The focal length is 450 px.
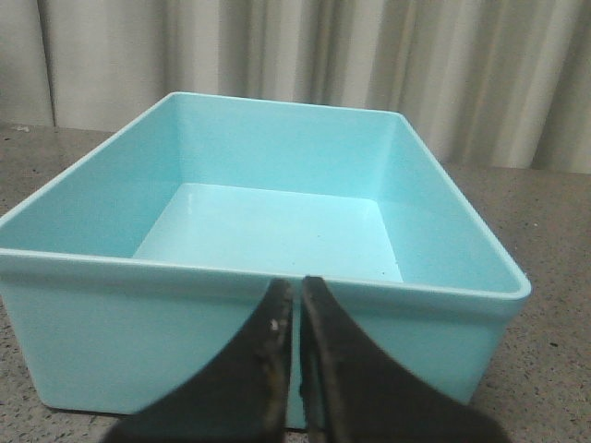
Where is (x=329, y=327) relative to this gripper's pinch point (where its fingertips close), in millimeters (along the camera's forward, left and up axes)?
(-32, -7, 10)

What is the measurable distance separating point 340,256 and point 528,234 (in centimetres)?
22.2

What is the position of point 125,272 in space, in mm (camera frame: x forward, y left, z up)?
(192, 72, -29)

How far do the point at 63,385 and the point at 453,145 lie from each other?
58.6 cm

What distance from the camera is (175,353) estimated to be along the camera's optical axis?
214 mm

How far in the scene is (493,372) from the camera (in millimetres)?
297

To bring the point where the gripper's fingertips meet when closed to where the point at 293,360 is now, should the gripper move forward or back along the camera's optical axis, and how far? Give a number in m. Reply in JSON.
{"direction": "back", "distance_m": 0.020}

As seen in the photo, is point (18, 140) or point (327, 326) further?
point (18, 140)

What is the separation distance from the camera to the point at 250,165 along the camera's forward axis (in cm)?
49.5

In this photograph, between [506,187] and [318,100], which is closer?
[506,187]

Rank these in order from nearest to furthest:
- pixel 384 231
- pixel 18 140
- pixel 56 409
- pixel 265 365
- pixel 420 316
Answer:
pixel 265 365 < pixel 420 316 < pixel 56 409 < pixel 384 231 < pixel 18 140

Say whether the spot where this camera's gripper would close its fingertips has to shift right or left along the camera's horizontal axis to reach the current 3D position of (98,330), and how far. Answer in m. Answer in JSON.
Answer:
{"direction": "left", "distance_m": 0.090}

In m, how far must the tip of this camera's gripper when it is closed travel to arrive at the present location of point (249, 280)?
0.077

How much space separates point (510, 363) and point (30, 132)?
0.610 meters

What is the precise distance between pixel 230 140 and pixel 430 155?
21.8 centimetres

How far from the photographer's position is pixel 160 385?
0.741 ft

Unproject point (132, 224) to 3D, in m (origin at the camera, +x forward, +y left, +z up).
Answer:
(0.360, 0.129, -0.017)

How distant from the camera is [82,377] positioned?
0.225 metres

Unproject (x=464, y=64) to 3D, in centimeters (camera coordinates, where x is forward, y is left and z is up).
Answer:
(61.3, -22.6, 18.6)

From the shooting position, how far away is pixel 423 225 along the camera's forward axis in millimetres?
341

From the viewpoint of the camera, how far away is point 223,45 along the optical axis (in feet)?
1.954

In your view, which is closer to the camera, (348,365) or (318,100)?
(348,365)

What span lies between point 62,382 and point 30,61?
514 millimetres

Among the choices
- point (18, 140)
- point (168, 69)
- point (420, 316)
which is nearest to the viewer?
point (420, 316)

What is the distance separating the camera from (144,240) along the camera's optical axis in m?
0.388

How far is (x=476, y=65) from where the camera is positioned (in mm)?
621

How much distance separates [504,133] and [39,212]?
631 millimetres
